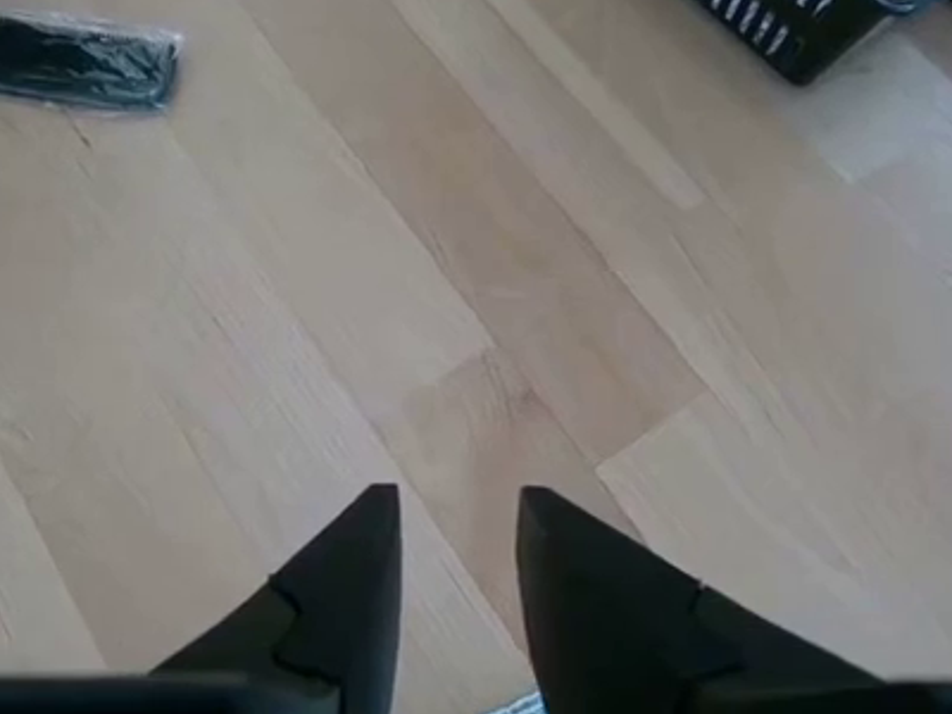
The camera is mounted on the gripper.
Q: How far should you strafe to line up with the comb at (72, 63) in millimeters? A rough figure will do. Use signs: + is right.
A: -121
Q: How much farther forward along the approach axis is the comb than the fingertips in millimeters? A rough figure will do.
A: 191
